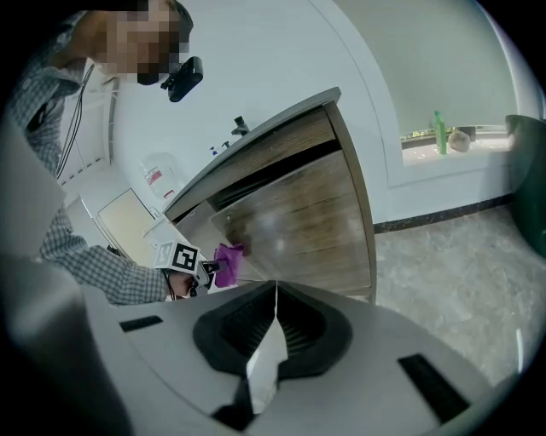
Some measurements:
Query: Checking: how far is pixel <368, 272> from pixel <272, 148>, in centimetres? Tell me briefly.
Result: Looks like 42.8cm.
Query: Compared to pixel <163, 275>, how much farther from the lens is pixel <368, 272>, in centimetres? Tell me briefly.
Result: Just about 11.8cm.
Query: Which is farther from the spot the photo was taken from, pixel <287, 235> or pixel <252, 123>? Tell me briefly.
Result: Pixel <252, 123> is the farther one.
